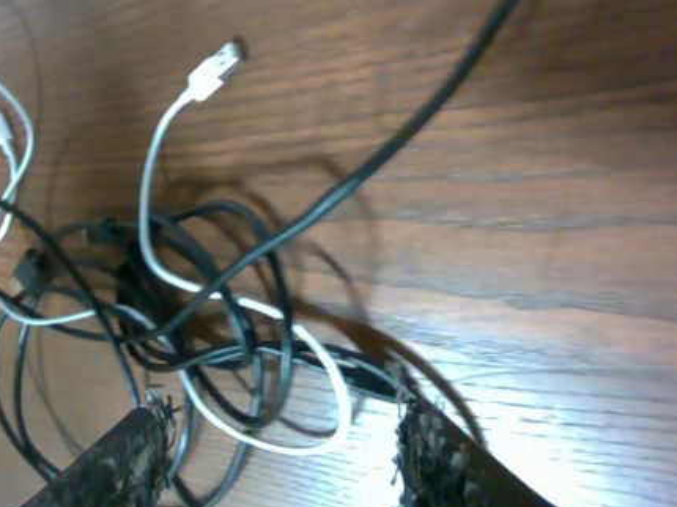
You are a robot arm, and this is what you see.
Quick sanity check: is the USB plug at pixel 224,63 closer than 7.3 cm to the end effector tips? Yes or no?
Answer: No
